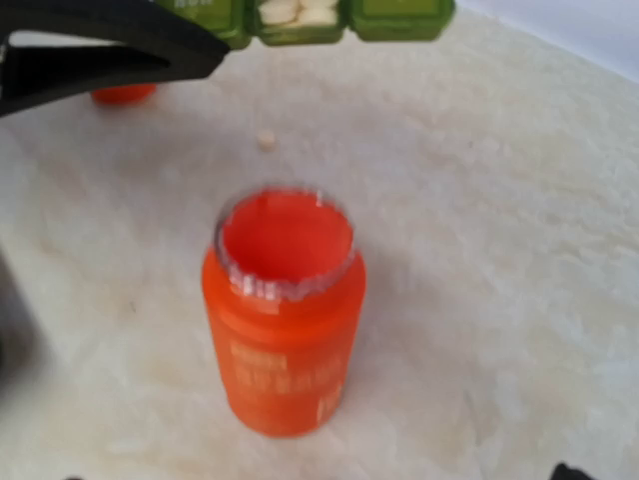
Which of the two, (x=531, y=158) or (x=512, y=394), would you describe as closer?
(x=512, y=394)

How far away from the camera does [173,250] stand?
270 millimetres

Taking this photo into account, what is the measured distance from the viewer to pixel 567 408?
224 mm

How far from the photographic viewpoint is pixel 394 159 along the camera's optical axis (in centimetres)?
32.8

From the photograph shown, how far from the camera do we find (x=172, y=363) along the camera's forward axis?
0.750 ft

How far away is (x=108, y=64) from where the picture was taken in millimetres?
136

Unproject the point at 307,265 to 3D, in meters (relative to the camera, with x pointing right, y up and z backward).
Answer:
(-0.002, -0.007, -0.146)

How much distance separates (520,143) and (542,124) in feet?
0.12

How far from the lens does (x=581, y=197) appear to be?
0.32m

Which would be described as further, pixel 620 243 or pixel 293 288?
pixel 620 243

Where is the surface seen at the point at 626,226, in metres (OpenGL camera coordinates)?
(0.206, 0.009, -0.304)

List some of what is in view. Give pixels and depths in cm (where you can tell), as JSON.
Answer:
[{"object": "orange cap", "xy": [125, 92]}, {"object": "pillbox", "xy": [301, 15], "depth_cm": 14.1}, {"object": "bottle", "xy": [285, 320], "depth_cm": 14.2}, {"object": "loose pill", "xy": [267, 140], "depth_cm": 33.2}]

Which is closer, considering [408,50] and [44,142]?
[44,142]

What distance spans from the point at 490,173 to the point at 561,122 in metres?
0.10

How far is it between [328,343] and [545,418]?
0.14 metres

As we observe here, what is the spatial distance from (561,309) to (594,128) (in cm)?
19.1

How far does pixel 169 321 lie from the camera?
0.24 m

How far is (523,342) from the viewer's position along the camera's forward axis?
24.7 cm
